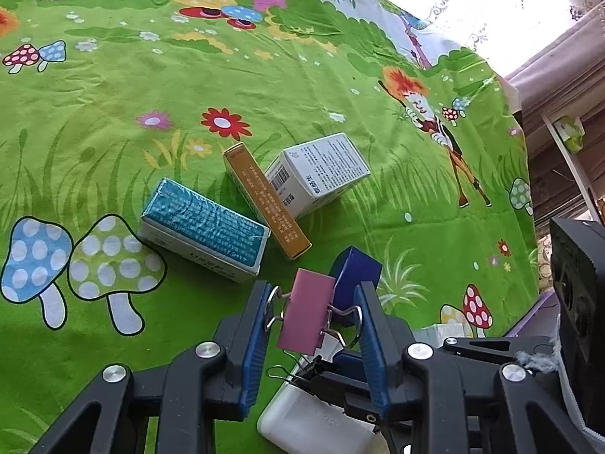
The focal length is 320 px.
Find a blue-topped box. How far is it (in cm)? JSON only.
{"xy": [180, 220], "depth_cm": 15.8}
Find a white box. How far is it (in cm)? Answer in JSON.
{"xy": [306, 176], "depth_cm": 20.3}
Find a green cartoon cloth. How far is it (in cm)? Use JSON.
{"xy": [90, 54], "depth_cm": 20.2}
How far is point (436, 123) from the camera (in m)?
0.46
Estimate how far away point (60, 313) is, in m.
0.12
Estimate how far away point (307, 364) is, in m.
0.17
